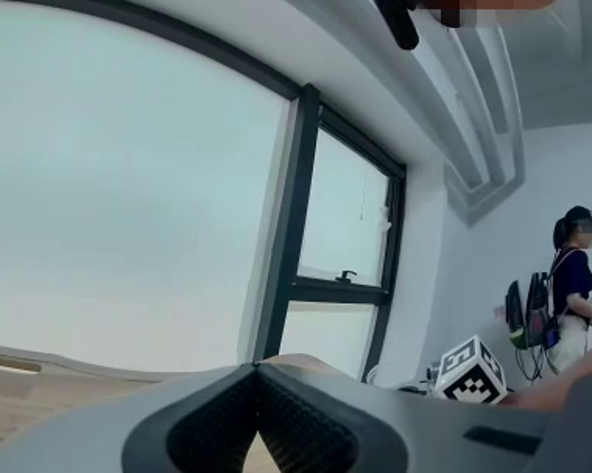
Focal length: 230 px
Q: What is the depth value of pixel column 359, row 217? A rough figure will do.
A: 135 cm.
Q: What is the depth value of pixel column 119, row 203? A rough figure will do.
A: 59 cm.
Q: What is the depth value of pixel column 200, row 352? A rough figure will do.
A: 77 cm.
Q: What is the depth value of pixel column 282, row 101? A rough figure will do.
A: 102 cm.
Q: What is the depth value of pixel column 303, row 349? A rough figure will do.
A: 109 cm.
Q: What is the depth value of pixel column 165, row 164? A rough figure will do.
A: 69 cm.
